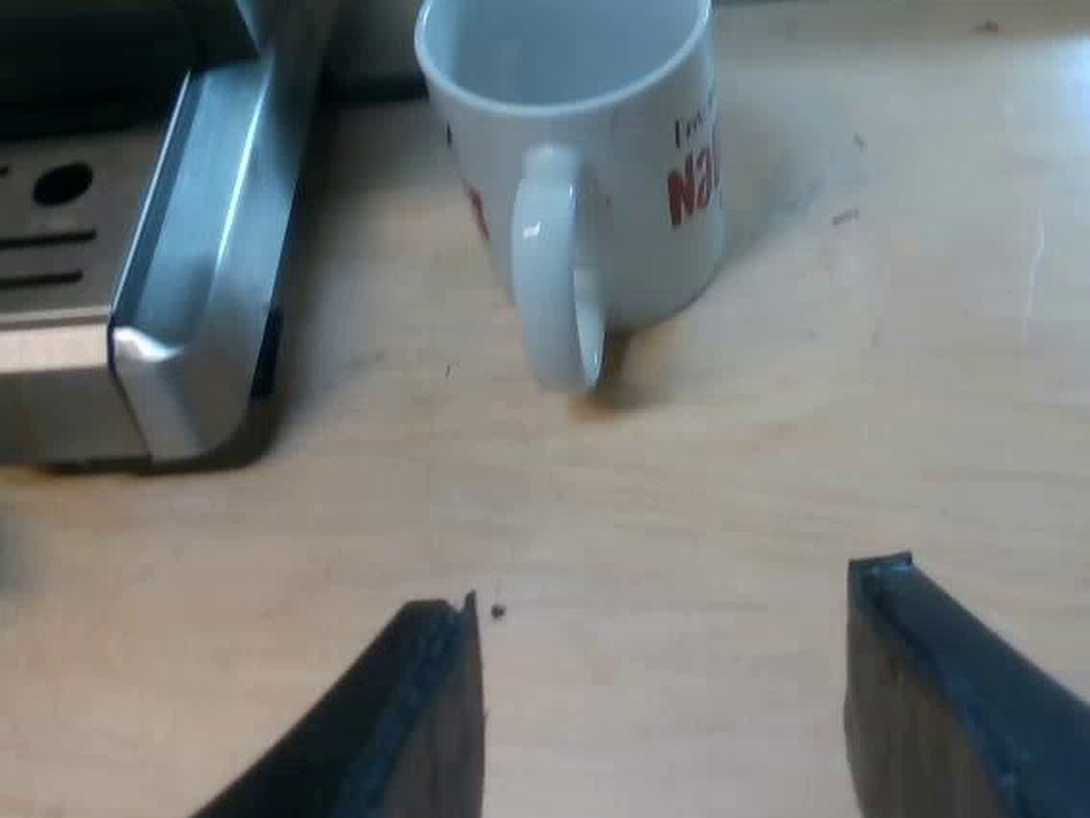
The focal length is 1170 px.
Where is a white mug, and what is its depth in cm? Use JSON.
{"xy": [576, 129], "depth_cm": 29.8}
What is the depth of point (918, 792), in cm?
10.1
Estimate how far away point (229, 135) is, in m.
0.366
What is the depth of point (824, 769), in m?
0.289
